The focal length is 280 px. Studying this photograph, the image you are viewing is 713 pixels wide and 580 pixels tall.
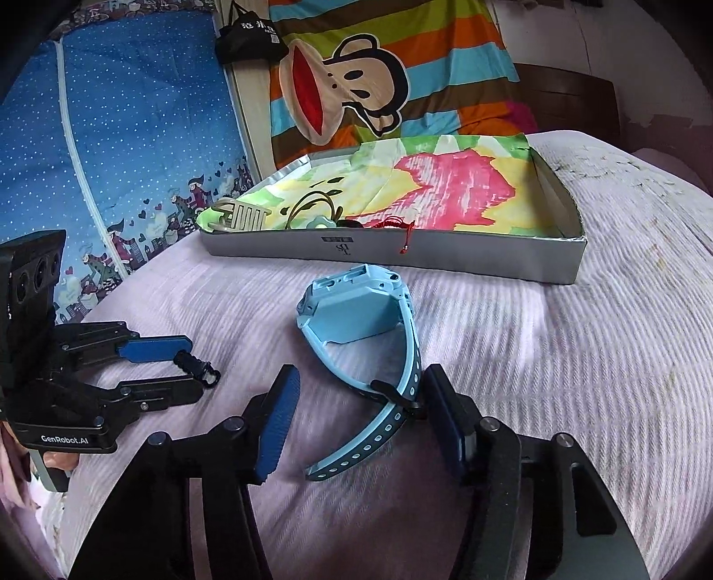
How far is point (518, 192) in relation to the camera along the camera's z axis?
0.234 meters

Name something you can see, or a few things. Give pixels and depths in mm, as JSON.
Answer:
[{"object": "blue watch", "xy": [357, 312], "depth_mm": 132}]

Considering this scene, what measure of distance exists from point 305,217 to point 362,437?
9.63 inches

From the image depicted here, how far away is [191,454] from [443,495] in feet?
0.276

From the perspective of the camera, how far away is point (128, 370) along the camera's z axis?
0.147 meters

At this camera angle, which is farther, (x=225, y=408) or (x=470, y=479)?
(x=225, y=408)

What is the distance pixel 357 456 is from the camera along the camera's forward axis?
92 mm

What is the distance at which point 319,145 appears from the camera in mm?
1156

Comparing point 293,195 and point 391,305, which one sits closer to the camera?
point 391,305

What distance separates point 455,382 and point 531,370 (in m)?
0.034

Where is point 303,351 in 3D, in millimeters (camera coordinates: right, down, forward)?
(-30, 27, 146)

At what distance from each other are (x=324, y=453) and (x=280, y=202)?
0.317 meters

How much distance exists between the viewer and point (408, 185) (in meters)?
0.295

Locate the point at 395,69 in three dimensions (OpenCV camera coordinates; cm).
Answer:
(19.4, -119.9, 103.4)

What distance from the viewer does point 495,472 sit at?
0.053m

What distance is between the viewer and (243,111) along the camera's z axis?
1.023 meters

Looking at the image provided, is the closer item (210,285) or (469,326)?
(469,326)

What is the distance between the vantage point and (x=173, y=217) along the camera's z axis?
0.771m
